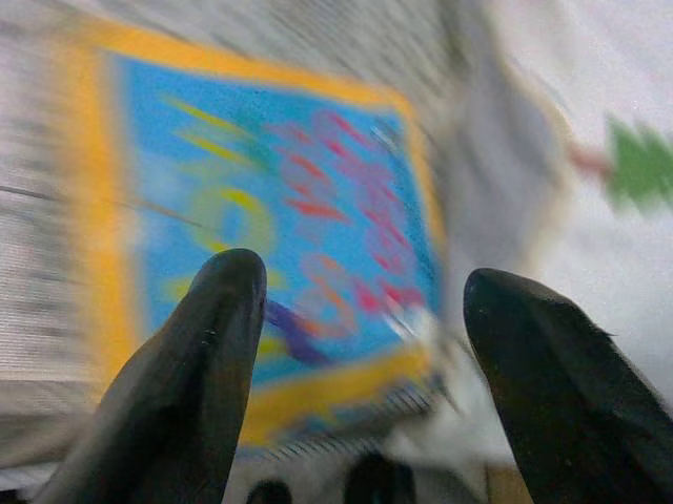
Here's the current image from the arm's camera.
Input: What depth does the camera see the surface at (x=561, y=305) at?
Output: About 0.075 m.
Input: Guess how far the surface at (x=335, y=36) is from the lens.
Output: About 0.237 m.
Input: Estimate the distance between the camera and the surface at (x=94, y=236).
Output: About 0.147 m.
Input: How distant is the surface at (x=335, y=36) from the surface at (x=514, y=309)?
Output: About 0.206 m.
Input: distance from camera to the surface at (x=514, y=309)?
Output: About 0.081 m.
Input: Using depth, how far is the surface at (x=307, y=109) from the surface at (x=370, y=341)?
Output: About 0.119 m.
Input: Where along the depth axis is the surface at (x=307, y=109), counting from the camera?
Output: About 0.212 m.
